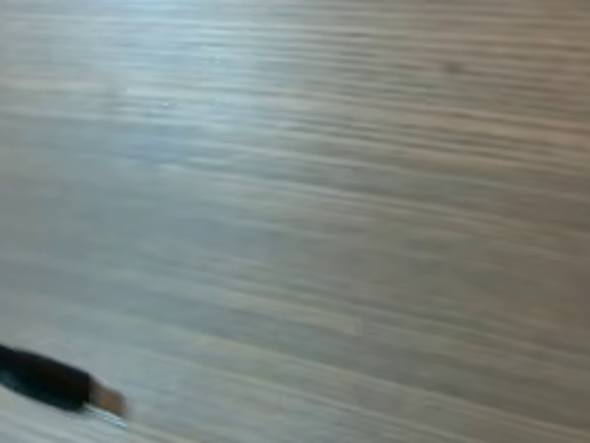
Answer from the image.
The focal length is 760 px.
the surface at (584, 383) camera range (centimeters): 24.3
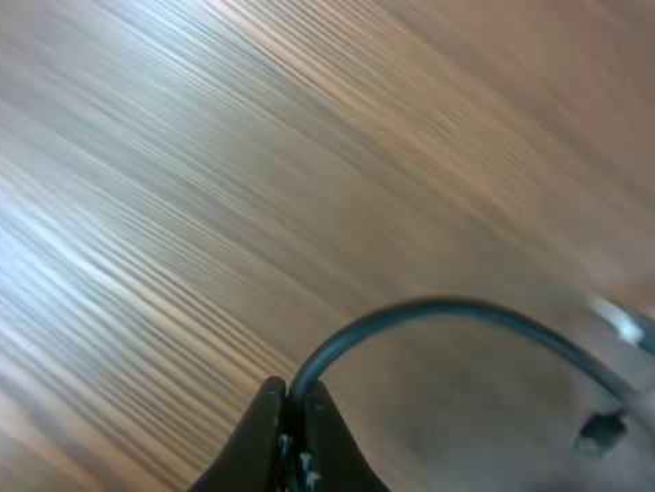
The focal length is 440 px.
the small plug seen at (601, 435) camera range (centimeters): 25.2
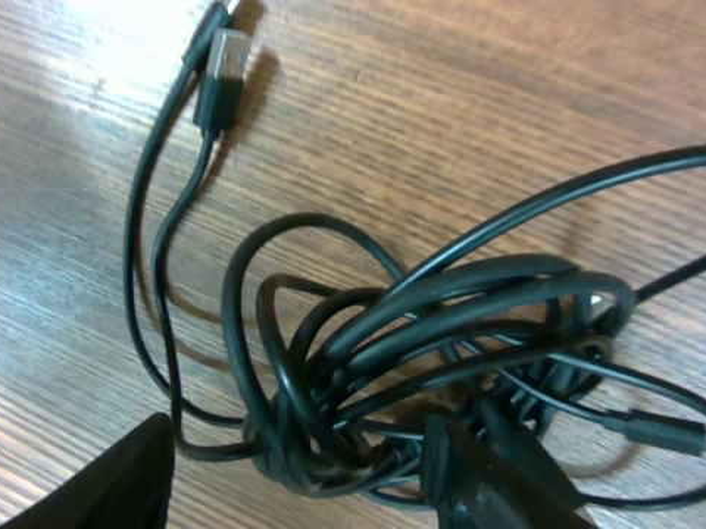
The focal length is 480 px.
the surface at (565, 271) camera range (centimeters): 11.6
